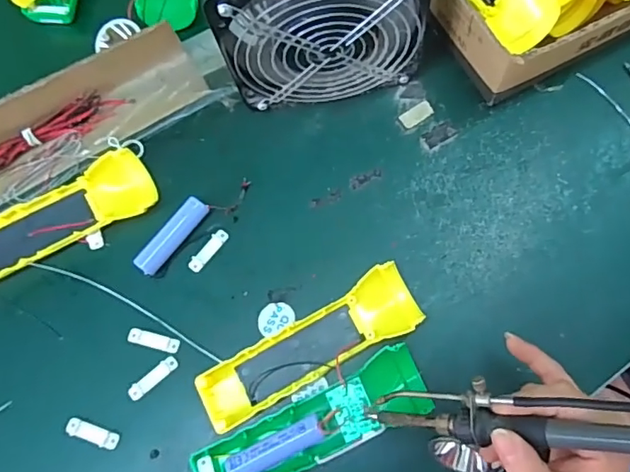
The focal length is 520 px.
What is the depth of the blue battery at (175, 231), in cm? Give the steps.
Opposite edges: (202, 202), (139, 271)
Physical span ≈ 7.2 cm
Apparent span = √((202 - 139)² + (271 - 202)²) = 93 px
Depth = focal length × physical span / apparent span = 520 × 7.2 / 93 = 40.3 cm
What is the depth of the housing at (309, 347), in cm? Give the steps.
Opposite edges: (202, 403), (410, 290)
Physical span ≈ 17.3 cm
Apparent span = √((410 - 202)² + (403 - 290)²) = 237 px
Depth = focal length × physical span / apparent span = 520 × 17.3 / 237 = 38.0 cm
